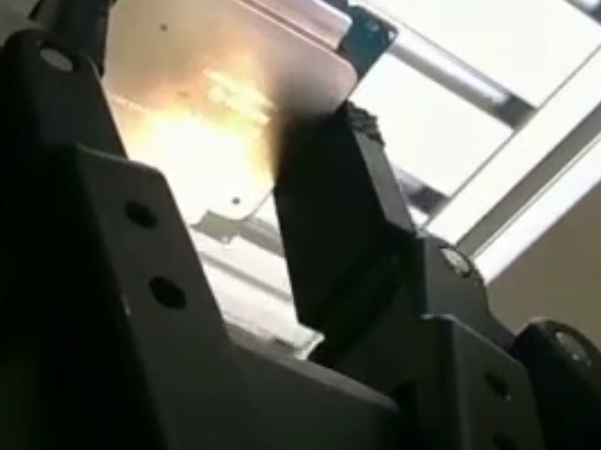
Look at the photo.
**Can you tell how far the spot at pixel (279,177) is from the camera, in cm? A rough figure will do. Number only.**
16

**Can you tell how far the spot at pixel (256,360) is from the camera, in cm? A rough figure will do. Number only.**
9

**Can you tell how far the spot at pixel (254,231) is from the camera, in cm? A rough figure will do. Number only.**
29

